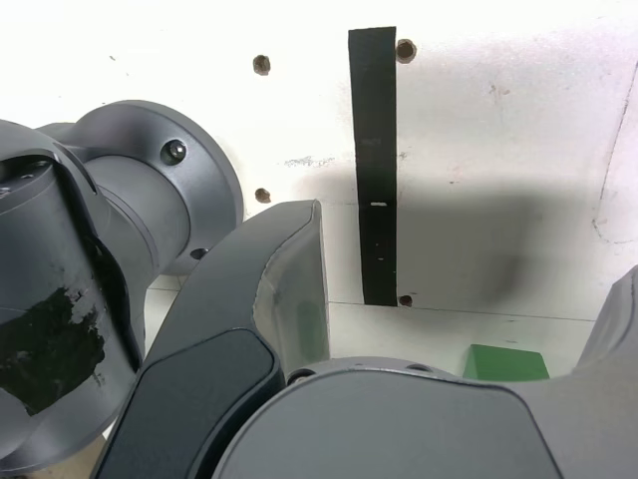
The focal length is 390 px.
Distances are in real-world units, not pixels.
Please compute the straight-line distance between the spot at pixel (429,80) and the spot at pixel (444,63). 0.9 cm
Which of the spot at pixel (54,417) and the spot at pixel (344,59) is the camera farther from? The spot at pixel (344,59)
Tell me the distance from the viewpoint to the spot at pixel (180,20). 17.4 cm
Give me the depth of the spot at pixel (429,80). 16.6 cm
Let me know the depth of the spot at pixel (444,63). 16.1 cm
